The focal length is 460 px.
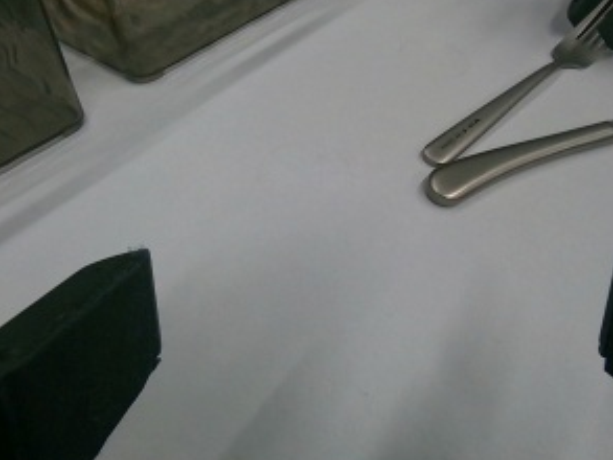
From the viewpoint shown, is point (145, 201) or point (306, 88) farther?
point (306, 88)

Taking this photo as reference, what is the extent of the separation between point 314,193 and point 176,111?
8.0cm

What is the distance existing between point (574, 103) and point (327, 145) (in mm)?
139

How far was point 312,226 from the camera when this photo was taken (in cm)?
17.4

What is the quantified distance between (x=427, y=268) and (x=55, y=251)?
13.1 cm

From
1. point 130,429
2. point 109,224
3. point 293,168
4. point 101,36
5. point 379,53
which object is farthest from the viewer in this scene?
point 379,53

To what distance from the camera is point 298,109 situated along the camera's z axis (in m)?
0.218

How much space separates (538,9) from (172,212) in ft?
0.924

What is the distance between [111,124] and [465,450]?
18.8cm

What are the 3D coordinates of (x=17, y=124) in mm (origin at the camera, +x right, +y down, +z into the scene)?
(-109, -40, 180)

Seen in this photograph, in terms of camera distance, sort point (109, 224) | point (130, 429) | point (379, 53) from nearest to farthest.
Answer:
point (130, 429) < point (109, 224) < point (379, 53)

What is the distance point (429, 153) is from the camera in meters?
0.198

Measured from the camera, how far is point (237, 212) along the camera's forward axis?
6.97 inches

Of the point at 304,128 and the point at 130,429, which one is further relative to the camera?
the point at 304,128

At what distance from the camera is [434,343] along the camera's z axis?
0.144m

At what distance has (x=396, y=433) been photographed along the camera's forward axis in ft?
0.414

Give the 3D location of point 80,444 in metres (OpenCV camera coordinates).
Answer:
(-0.034, 0.032, 0.070)

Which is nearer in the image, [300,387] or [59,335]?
[59,335]

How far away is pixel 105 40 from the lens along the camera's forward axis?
0.215 metres

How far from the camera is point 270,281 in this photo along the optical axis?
0.518 ft

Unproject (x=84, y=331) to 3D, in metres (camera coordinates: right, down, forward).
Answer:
(-0.033, 0.015, 0.071)

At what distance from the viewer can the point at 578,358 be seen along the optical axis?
14.1 cm

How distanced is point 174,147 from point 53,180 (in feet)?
0.157
